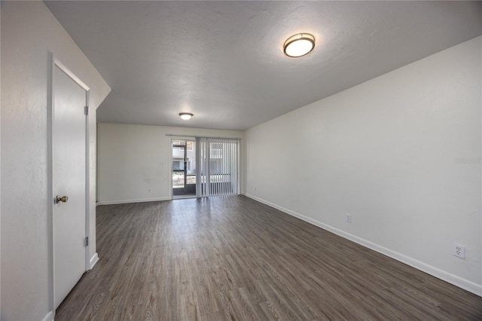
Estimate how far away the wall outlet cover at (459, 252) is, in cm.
183.7
